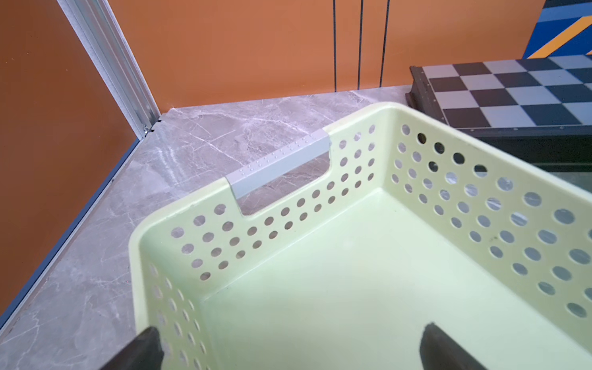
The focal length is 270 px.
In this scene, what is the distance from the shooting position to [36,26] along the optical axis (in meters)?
0.31

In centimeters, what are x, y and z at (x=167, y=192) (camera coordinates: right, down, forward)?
(-14.6, 0.8, 30.0)

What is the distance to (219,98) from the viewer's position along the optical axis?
46.6 cm

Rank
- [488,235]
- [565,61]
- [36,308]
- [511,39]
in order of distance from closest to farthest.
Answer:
[488,235] → [36,308] → [565,61] → [511,39]

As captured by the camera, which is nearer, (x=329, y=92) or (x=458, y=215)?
(x=458, y=215)

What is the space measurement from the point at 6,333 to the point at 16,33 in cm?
29.2

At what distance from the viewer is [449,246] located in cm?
21.2

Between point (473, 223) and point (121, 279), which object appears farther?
point (121, 279)

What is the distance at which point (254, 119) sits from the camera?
391mm

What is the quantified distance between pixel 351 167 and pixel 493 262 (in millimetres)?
119

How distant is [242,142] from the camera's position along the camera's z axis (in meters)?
0.35

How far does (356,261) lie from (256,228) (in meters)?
0.08

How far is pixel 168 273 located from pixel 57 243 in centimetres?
25.4

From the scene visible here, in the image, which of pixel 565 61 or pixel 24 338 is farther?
pixel 565 61

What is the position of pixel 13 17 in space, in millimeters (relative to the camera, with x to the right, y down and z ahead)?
(-309, -172, 290)

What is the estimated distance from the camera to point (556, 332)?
164mm

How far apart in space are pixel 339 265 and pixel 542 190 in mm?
131

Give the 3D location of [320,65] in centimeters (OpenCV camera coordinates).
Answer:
(3.9, -17.6, 42.4)

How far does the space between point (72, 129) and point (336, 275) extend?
15.07 inches

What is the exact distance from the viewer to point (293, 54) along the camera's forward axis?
1.360ft

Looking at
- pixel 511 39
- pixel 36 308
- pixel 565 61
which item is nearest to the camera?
pixel 36 308

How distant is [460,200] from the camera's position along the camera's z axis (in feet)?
0.64

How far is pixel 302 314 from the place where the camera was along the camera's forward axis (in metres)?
0.19
